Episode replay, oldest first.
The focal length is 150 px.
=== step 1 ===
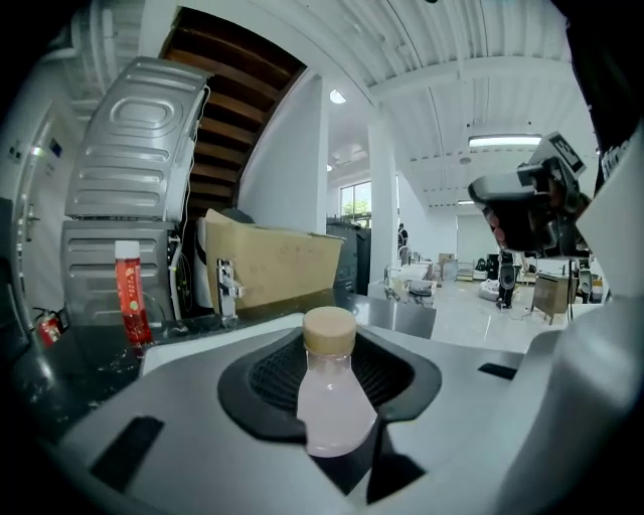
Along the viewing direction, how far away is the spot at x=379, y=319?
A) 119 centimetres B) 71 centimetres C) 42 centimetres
C)
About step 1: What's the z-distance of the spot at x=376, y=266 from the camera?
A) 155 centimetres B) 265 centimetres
A)
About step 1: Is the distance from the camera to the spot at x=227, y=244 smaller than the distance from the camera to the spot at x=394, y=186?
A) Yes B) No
A)
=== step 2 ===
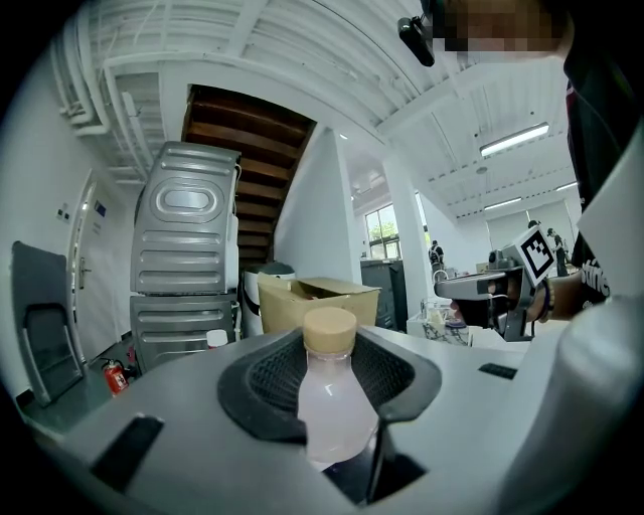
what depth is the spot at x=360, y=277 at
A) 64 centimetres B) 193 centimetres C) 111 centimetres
C)
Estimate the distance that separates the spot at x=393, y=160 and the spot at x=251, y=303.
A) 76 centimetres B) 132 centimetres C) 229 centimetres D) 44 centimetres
C)
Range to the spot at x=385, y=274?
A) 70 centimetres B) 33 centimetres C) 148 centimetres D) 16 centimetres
C)
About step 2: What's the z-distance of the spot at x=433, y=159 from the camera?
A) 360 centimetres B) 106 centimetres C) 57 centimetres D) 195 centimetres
D)
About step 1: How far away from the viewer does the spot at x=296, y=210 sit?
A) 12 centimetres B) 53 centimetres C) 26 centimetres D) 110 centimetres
D)
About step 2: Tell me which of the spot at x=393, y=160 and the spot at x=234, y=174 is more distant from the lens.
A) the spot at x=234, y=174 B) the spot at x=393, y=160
B)
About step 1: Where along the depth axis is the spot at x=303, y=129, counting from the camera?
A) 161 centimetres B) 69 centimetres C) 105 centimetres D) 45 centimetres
C)
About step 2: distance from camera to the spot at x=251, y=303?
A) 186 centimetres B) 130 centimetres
B)
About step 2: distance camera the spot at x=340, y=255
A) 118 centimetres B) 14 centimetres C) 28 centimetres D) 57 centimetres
A)
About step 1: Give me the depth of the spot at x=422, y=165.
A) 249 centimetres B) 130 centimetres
A)
